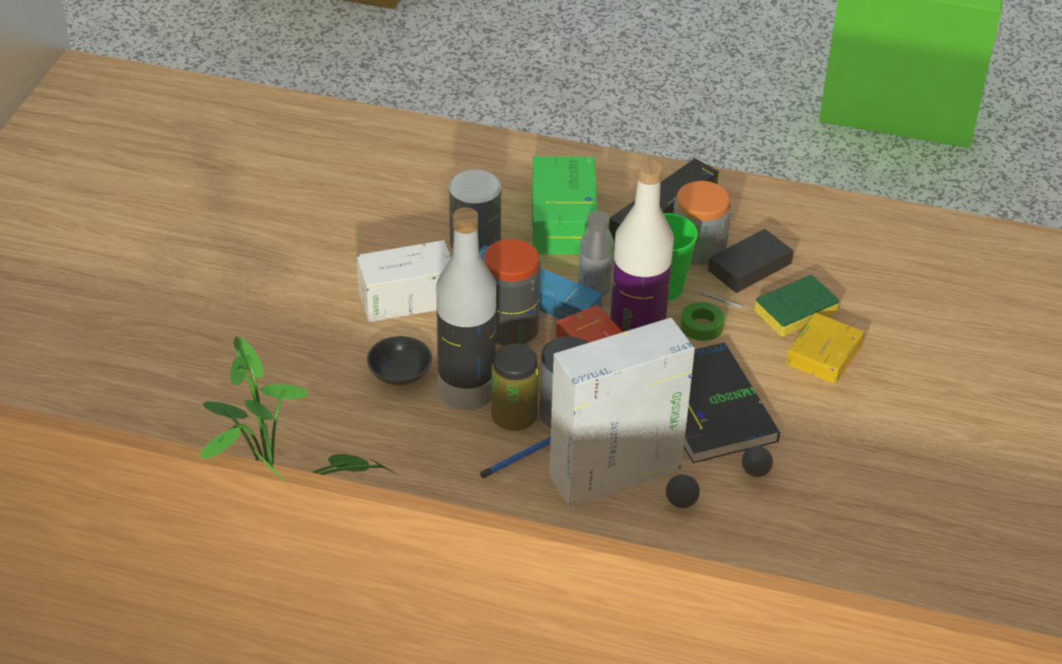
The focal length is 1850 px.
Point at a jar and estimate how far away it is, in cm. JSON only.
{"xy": [514, 387], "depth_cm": 234.9}
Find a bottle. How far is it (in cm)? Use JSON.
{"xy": [596, 255], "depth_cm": 252.7}
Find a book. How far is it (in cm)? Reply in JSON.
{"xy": [723, 408], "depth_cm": 242.2}
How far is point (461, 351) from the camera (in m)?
2.36
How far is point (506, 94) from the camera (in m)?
4.11
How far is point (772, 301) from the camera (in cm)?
256.6
